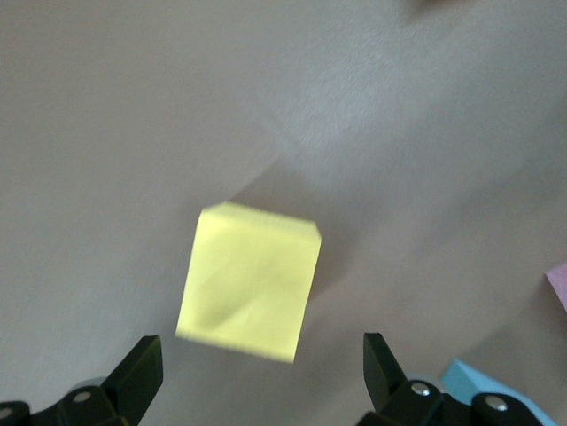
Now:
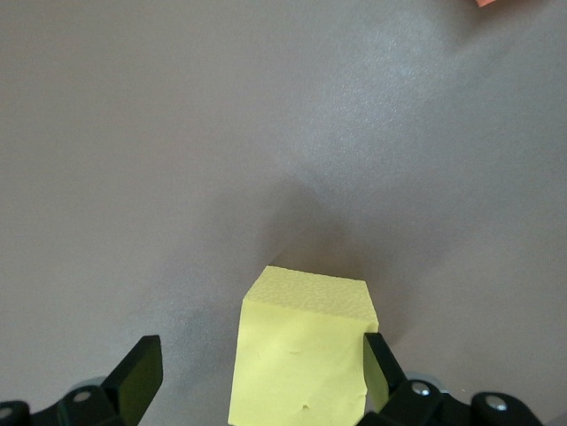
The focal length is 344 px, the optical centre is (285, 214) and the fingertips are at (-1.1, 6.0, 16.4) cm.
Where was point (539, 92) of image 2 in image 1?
[475, 68]
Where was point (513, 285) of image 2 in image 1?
[440, 235]
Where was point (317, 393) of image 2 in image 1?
[261, 304]
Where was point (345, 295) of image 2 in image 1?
[295, 224]
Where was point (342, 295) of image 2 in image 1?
[292, 224]
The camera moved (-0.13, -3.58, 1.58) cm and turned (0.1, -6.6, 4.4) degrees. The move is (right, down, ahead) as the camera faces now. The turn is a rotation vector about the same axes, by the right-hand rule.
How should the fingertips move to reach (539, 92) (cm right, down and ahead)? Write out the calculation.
In image 1: (475, 68)
Lens distortion: small
Without the rotation = (475, 68) rotated by (-0.1, 6.6, -4.4) degrees = (517, 41)
Disparity in y = 41 − 92 = -51 px
Pixels from centre = 41 − 214 = -173 px
Depth = (focal length × move down − pixels from centre × move ahead) / disparity = (344 × (-3.58) − (-173) × 1.58) / (-51) = (-1231.52 − (-273.34)) / (-51) = -958.18 / (-51) = 18.8 cm
Right of the camera = (x − centre x) × depth / focal length = (539 − 285) × 18.8 / 344 = 13.9 cm
Down from the camera = (y − centre y) × depth / focal length = (92 − 214) × 18.8 / 344 = -6.7 cm
From the fingertips = (right, down, depth) − fingertips = (13.9, -6.7, 18.8) − (-1.1, 6.0, 16.4) = (15.0, -12.7, 2.4) cm
Is that point where the fingertips would close? no
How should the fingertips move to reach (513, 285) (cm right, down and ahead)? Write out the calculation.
In image 1: (440, 235)
Lens distortion: small
Without the rotation = (440, 235) rotated by (-0.1, 6.6, -4.4) degrees = (492, 223)
Disparity in y = 223 − 285 = -62 px
Pixels from centre = 223 − 214 = 9 px
Depth = (focal length × move down − pixels from centre × move ahead) / disparity = (344 × (-3.58) − 9 × 1.58) / (-62) = (-1231.52 − 14.22) / (-62) = -1245.74 / (-62) = 20.1 cm
Right of the camera ≈ 13.5 cm
Down from the camera ≈ 4.2 cm
From the fingertips = (right, down, depth) − fingertips = (13.5, 4.2, 20.1) − (-1.1, 6.0, 16.4) = (14.6, -1.8, 3.7) cm
Is that point where the fingertips would close? no
